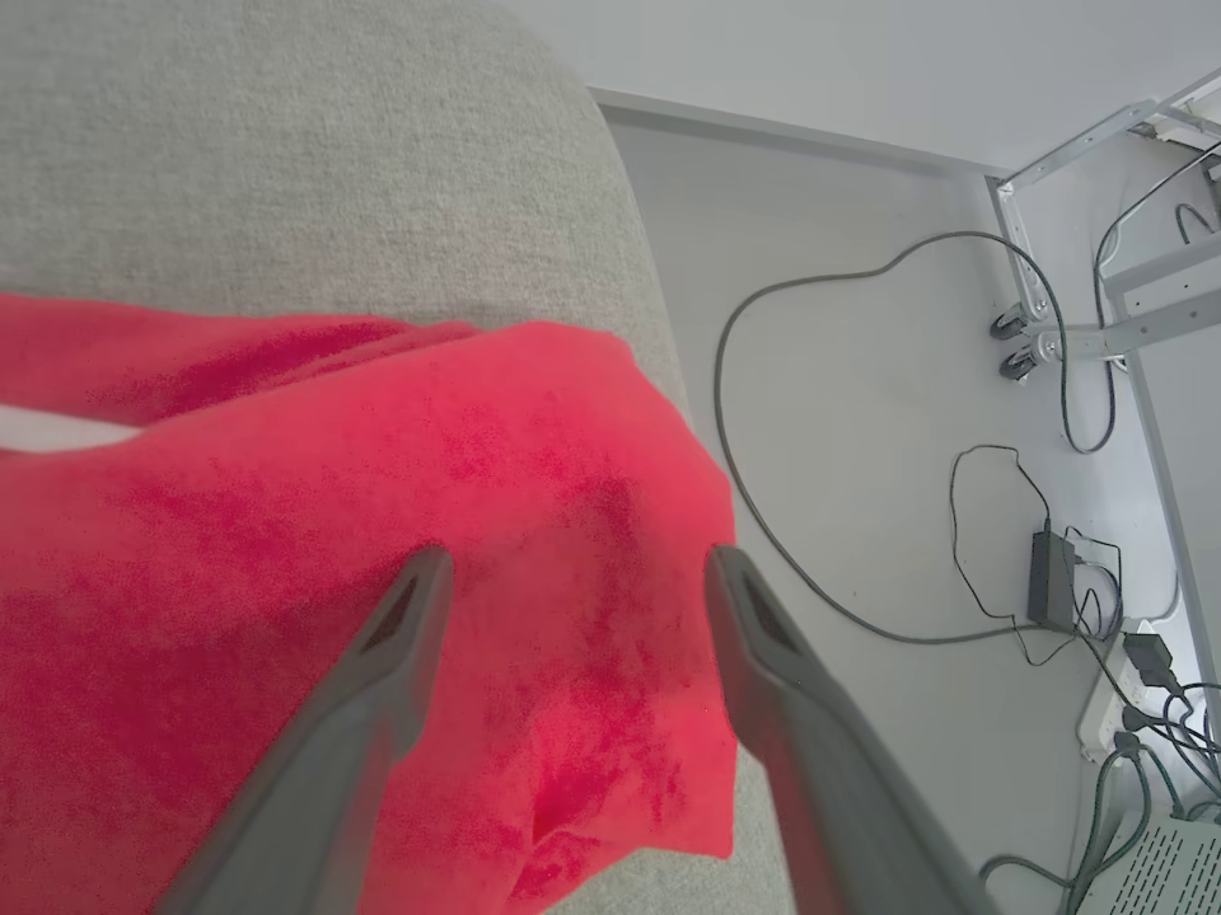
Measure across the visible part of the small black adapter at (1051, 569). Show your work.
Real span ≈ 10.8 cm
Opposite edges: (1051, 531), (1051, 628)
Span in pixels = 628 - 531 = 97 px
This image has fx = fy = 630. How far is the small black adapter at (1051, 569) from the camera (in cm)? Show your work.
Distance = focal length * real span / span in pixels = 630 * 10.8 / 97 = 70.1 cm
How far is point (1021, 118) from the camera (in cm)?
62.7
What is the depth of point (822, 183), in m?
0.695
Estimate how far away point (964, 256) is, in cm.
74.7
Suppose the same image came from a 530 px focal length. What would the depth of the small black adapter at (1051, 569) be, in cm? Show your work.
Distance = focal length * real span / span in pixels = 530 * 10.8 / 97 = 59.0 cm
